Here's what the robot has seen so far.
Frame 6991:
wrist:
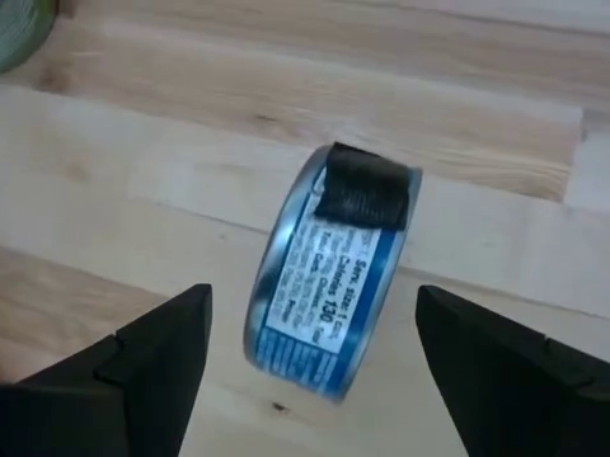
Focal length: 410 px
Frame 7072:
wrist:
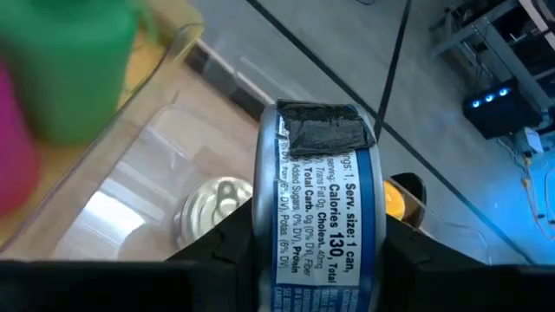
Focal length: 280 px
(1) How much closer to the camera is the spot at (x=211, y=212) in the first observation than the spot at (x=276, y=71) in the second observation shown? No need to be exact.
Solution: 145 cm
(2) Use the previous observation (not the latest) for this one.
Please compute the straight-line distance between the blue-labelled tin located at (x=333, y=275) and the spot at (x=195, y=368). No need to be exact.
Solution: 4 cm
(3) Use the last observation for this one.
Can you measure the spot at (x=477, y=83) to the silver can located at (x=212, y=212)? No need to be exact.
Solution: 399 cm
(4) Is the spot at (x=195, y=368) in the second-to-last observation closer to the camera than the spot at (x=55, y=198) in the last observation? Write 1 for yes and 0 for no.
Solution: 1
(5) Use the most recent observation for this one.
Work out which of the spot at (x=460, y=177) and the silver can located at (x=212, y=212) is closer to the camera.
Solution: The silver can located at (x=212, y=212)
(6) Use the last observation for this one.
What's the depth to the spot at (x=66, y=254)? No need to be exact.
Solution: 21 cm
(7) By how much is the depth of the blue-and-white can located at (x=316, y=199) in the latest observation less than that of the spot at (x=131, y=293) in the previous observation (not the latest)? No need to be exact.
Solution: 13 cm
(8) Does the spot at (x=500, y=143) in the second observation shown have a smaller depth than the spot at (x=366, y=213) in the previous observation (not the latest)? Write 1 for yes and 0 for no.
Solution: 0
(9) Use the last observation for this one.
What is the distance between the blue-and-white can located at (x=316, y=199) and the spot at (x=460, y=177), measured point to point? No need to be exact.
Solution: 291 cm
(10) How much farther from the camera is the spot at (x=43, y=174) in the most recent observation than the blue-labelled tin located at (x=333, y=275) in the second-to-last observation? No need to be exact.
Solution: 11 cm
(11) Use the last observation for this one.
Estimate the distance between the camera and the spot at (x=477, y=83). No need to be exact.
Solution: 329 cm
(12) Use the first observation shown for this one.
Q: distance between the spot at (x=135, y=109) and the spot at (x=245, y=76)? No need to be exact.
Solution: 6 cm
